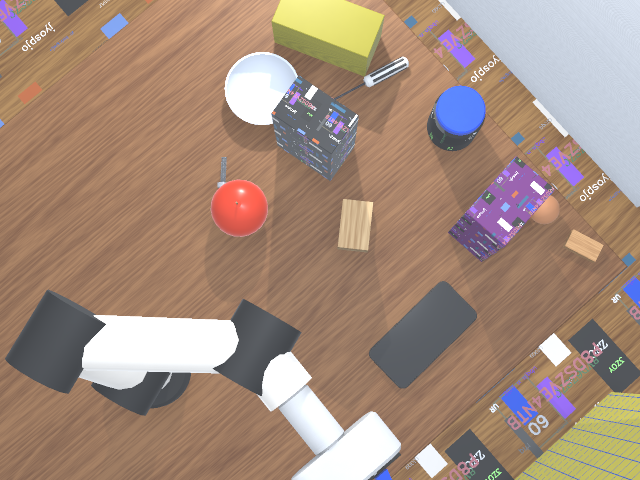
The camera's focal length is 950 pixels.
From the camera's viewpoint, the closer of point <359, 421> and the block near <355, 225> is point <359, 421>.
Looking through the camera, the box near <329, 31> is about 1.3 metres away.
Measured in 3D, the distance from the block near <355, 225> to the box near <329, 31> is 0.3 metres.
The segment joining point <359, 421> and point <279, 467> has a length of 0.3 metres.
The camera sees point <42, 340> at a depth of 1.0 metres.
